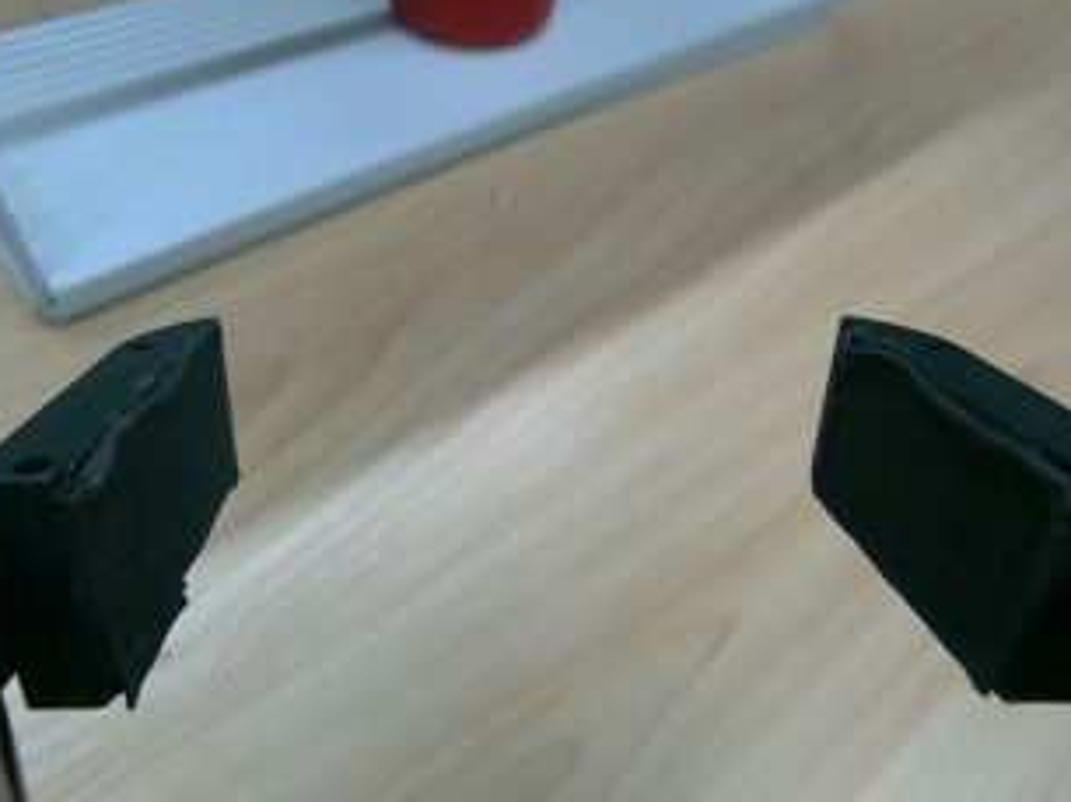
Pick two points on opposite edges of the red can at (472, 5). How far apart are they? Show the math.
Actual span ≈ 7.3 cm
Endpoints: (390, 5), (551, 5)
Span in pixels = 551 − 390 = 161 px
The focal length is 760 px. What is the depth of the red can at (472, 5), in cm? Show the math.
Depth = focal length × actual span / span in pixels = 760 × 7.3 / 161 = 34.5 cm
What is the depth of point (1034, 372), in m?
0.259
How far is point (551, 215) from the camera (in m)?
0.288
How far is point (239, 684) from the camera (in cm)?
17.1
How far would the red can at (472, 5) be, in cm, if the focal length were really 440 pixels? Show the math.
Depth = focal length × actual span / span in pixels = 440 × 7.3 / 161 = 20.0 cm
